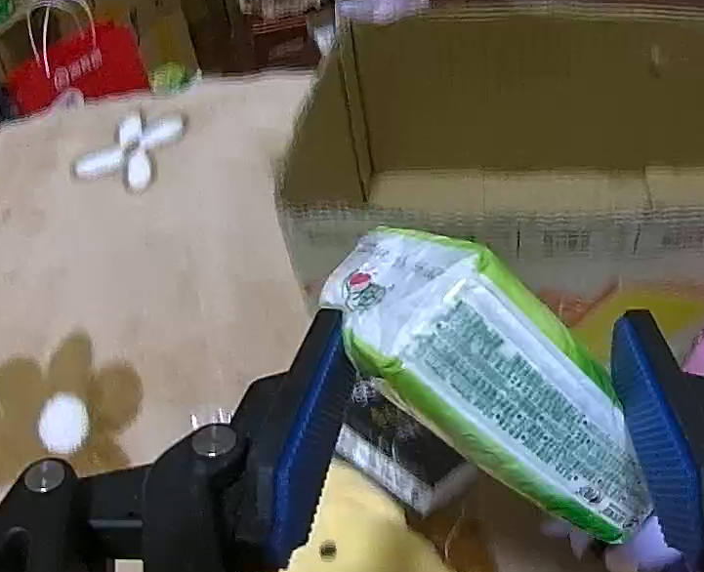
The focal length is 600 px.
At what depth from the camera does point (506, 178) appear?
0.349 m

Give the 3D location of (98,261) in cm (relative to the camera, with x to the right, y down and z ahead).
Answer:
(-16.5, -0.9, 36.5)

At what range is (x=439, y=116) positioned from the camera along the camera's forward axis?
32.6cm

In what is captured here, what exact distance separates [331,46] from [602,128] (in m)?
0.162

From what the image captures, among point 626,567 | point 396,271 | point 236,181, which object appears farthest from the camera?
point 236,181

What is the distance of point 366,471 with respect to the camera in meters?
0.231

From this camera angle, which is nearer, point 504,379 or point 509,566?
point 504,379

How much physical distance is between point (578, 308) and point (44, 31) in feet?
3.043

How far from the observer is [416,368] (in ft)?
0.302

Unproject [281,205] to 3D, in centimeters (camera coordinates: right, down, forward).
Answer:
(-2.4, -2.7, 20.3)

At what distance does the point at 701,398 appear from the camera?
3.21 inches

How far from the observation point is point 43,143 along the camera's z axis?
458 millimetres

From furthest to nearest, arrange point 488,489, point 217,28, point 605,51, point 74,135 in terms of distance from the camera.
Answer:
point 217,28, point 74,135, point 605,51, point 488,489

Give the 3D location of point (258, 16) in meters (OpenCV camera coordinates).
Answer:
(-0.221, -0.563, 1.195)

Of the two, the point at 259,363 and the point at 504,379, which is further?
the point at 259,363

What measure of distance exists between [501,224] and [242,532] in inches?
5.49

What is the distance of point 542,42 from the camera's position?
27.8 cm

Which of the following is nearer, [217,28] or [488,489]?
[488,489]

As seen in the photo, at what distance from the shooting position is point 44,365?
324 millimetres

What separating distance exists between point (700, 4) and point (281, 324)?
5.170 ft

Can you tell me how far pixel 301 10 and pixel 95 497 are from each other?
125.3 centimetres

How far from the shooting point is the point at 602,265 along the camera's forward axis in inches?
7.80

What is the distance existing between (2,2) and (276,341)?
1114mm
